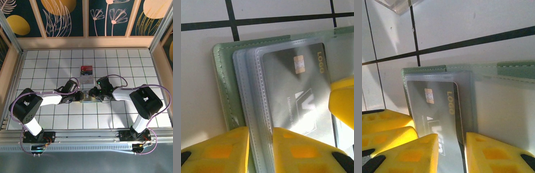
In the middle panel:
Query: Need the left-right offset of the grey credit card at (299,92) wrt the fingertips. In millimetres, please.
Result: Estimate: 25 millimetres to the right.
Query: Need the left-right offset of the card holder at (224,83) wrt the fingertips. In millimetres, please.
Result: Estimate: 21 millimetres to the left.
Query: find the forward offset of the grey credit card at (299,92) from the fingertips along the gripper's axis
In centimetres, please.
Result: The grey credit card at (299,92) is 1.9 centimetres ahead.
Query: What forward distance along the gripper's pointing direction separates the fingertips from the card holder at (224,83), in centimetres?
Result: I'd say 1.2 centimetres.
